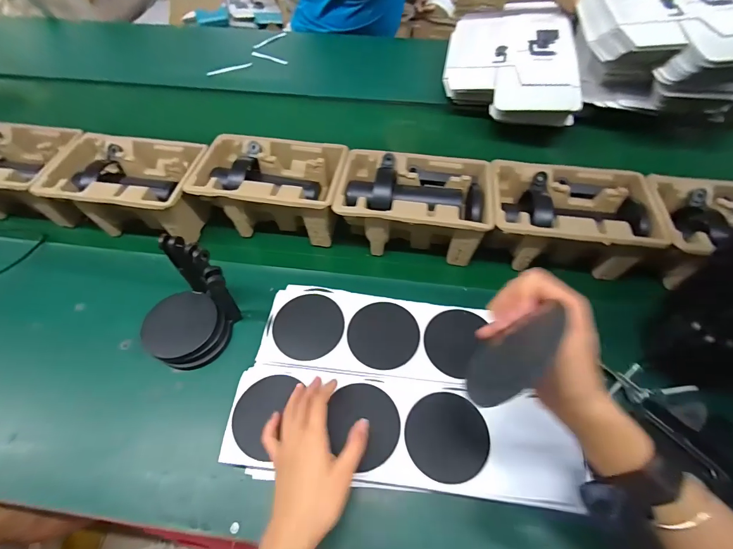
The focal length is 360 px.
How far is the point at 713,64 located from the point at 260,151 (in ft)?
2.666

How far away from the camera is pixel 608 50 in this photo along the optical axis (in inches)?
28.44

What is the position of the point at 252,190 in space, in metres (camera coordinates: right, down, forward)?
(-0.167, -0.123, 0.525)

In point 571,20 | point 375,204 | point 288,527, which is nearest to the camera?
point 288,527

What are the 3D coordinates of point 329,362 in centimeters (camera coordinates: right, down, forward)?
(-4.7, 11.2, 45.7)

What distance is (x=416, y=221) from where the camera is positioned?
1.616 ft

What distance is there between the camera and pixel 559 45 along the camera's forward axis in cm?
78.9

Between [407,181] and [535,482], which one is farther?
[407,181]

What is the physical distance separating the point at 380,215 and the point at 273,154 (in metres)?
0.228

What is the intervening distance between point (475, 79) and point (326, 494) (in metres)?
0.818

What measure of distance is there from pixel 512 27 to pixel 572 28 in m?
0.132

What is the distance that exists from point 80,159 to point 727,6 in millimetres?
1233

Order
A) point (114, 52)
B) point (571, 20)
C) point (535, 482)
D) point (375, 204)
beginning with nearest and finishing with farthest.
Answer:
point (535, 482), point (375, 204), point (571, 20), point (114, 52)

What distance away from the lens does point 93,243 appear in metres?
0.668

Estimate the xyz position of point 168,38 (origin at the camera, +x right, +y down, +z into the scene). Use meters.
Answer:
(-0.771, -0.916, 1.391)

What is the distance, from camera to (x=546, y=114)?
0.724 m

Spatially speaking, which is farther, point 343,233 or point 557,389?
point 343,233

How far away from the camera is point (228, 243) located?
0.645 metres

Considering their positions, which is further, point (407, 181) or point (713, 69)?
point (713, 69)

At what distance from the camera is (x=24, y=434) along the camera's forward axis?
45.1 centimetres

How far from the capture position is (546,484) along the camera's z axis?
0.386 m

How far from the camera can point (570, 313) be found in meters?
0.272

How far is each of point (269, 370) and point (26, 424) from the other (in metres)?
0.321
